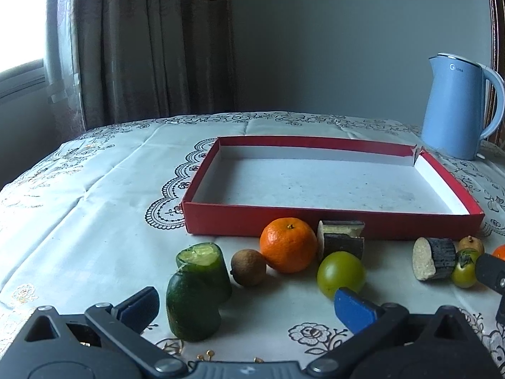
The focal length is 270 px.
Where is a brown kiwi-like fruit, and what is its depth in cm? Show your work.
Location: (247, 263)
Opposite edges: (248, 249), (248, 286)
Apparent size = 286 − 249 = 37 px
True size ≈ 2.6 cm
Depth = focal length × true size / apparent size = 270 × 2.6 / 37 = 19.0 cm
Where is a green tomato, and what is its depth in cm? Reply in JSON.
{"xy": [341, 269], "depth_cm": 16.3}
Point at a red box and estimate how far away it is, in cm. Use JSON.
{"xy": [250, 182], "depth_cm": 31.6}
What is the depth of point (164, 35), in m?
0.77
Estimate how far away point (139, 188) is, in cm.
32.2
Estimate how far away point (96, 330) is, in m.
0.08
